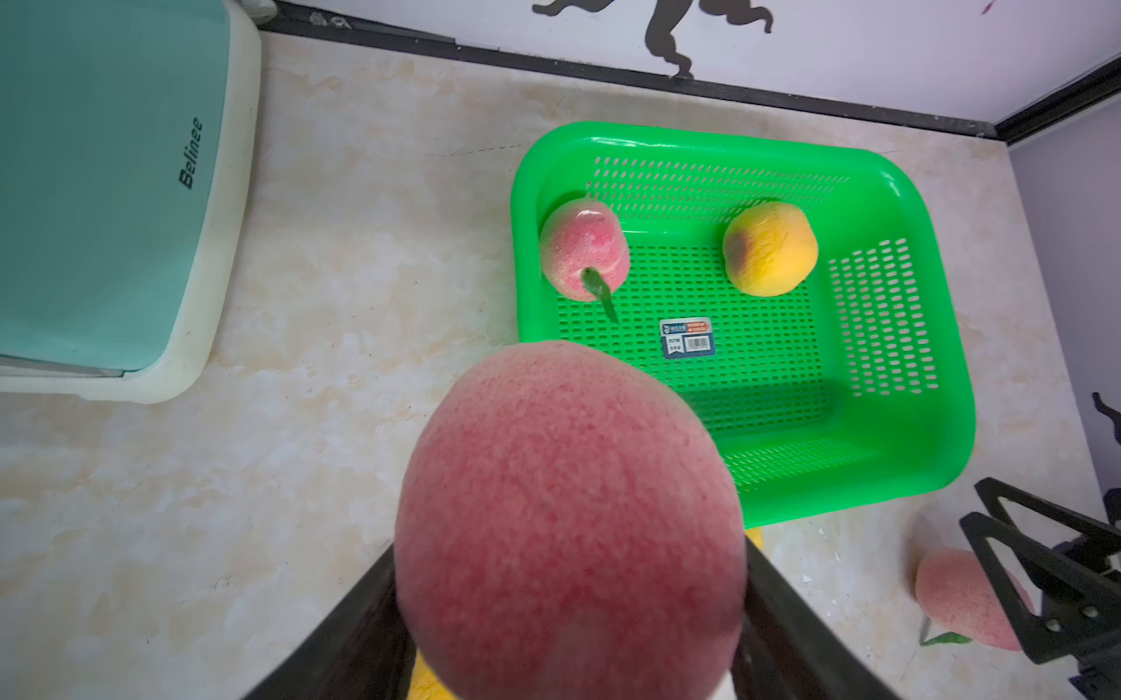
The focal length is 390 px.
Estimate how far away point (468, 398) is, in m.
0.079
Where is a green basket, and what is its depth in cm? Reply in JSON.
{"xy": [831, 395], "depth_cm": 39.0}
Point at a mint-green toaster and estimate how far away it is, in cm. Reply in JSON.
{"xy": [130, 88], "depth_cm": 20.1}
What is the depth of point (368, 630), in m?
0.070
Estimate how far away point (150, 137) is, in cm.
21.0
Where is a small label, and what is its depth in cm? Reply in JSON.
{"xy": [686, 333], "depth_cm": 35.7}
